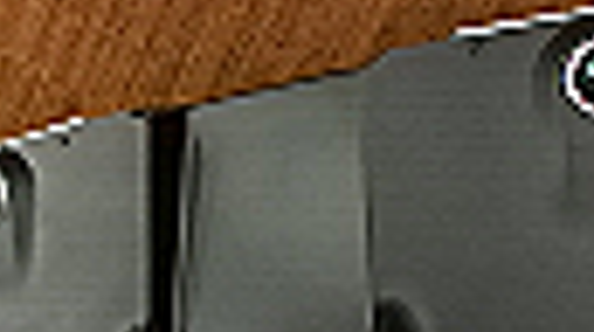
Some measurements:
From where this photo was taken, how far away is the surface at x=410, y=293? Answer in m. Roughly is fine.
0.40 m

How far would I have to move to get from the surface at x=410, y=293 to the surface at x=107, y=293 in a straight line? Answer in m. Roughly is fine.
0.26 m

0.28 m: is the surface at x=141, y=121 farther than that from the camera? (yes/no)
yes

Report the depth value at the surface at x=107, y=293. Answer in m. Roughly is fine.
0.52 m

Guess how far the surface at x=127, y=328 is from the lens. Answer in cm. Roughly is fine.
50 cm

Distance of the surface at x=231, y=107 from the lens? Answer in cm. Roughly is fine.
55 cm

